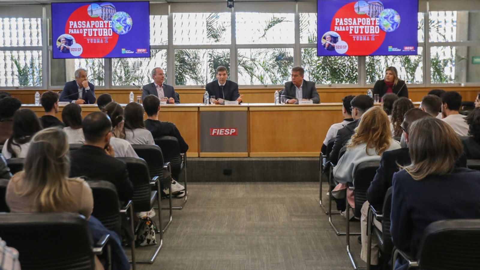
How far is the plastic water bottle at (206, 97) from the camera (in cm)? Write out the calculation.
Endpoints: (206, 90), (206, 105)
Physical span ≈ 20.3 cm
Span in the image = 105 − 90 = 15 px
Focal length ≈ 530 px
Depth = focal length × physical span ÷ span in the image = 530 × 20.3 ÷ 15 = 717.3 cm
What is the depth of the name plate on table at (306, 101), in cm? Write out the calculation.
Endpoints: (298, 101), (313, 101)
Physical span ≈ 19.2 cm
Span in the image = 313 − 298 = 15 px
Depth = focal length × physical span ÷ span in the image = 530 × 19.2 ÷ 15 = 678.4 cm
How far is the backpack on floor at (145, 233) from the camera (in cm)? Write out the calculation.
Endpoints: (146, 216), (145, 246)
Physical span ≈ 23.4 cm
Span in the image = √((146 − 145)² + (246 − 216)²) = 30 px
Depth = focal length × physical span ÷ span in the image = 530 × 23.4 ÷ 30 = 413.4 cm
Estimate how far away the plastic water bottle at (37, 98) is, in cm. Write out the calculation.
Endpoints: (37, 91), (37, 105)
Physical span ≈ 22.1 cm
Span in the image = 105 − 91 = 14 px
Depth = focal length × physical span ÷ span in the image = 530 × 22.1 ÷ 14 = 836.6 cm
